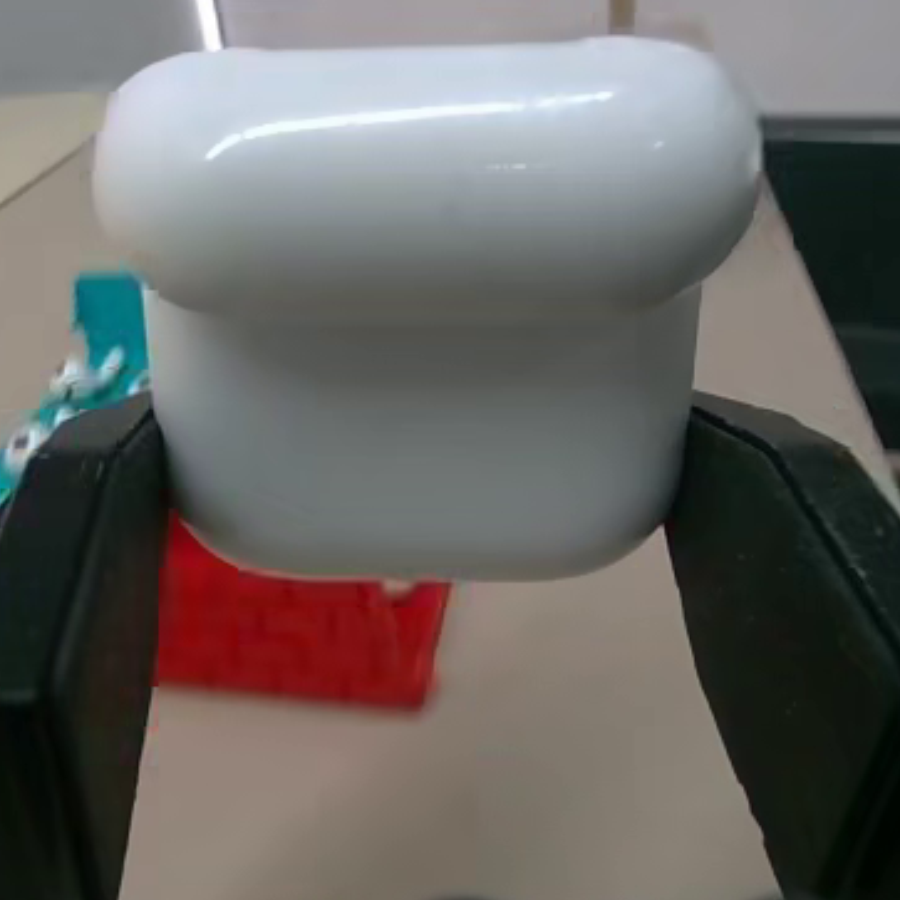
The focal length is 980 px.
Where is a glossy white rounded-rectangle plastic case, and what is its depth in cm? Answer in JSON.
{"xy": [430, 306], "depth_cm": 7.4}
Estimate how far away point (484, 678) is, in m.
0.19
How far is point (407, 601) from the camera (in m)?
0.19
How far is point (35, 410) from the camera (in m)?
0.31
